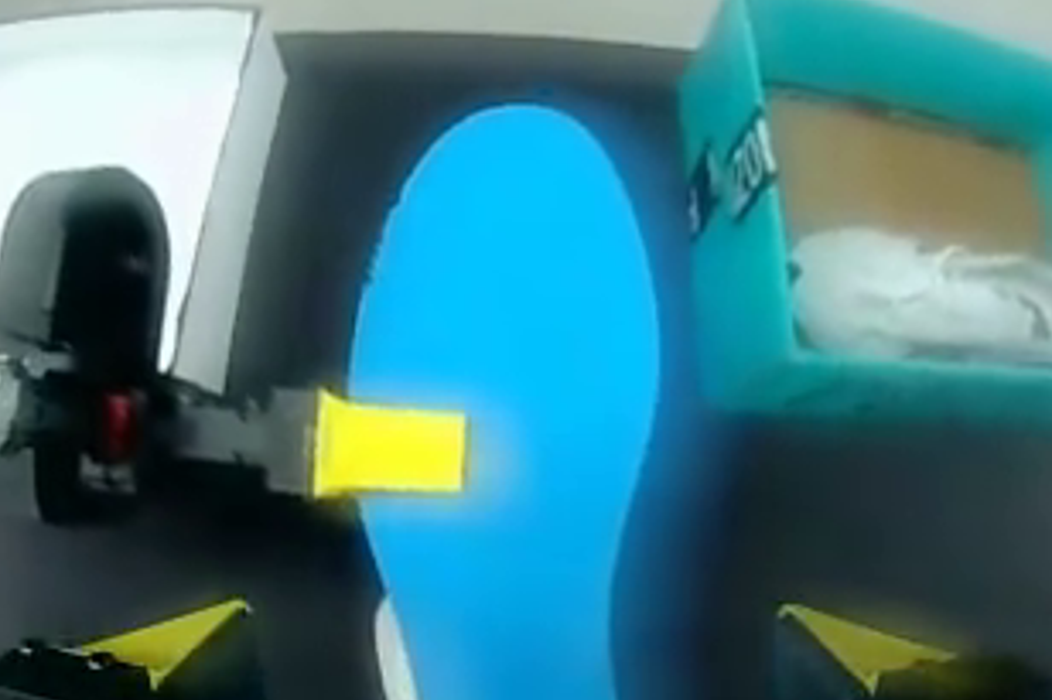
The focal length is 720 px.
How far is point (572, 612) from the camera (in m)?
0.19
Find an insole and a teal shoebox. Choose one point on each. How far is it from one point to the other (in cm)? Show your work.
Insole: at (514, 312), depth: about 20.4 cm
Teal shoebox: at (1036, 124), depth: about 56.0 cm
Difference across the image: about 55.6 cm
Depth difference = 56.0 - 20.4 = 35.6 cm
Straight-line distance = sqrt(difference across the image^2 + depth difference^2) = sqrt(55.6^2 + 35.6^2) = 66.0 cm
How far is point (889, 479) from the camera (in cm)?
52.8
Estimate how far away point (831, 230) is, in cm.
56.4
